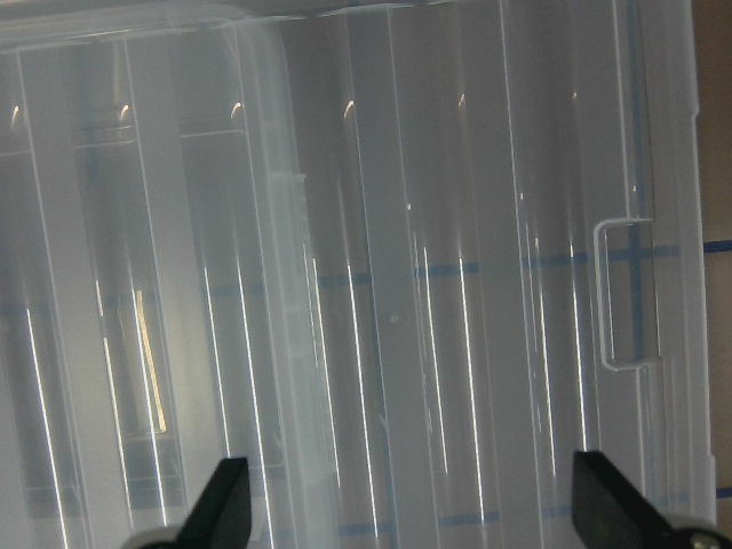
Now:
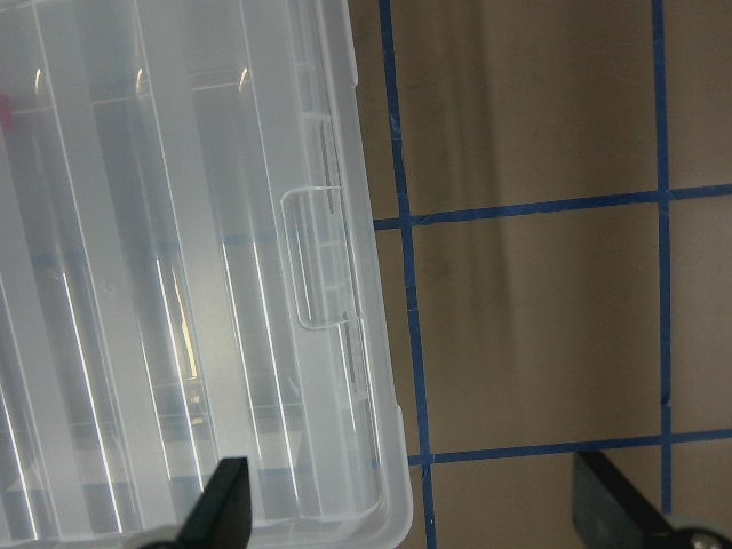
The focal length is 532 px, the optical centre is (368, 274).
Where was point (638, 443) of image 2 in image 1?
hidden
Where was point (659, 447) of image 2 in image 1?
hidden
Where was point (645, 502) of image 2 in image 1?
on the gripper
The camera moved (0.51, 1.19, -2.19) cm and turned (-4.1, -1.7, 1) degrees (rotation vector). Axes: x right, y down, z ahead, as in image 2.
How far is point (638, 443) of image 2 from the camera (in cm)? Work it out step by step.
Match in image 1: hidden, so can't triangulate
Estimated depth ~ 52.4 cm
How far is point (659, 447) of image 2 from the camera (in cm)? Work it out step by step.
Match in image 1: hidden, so can't triangulate
Estimated depth ~ 52.4 cm
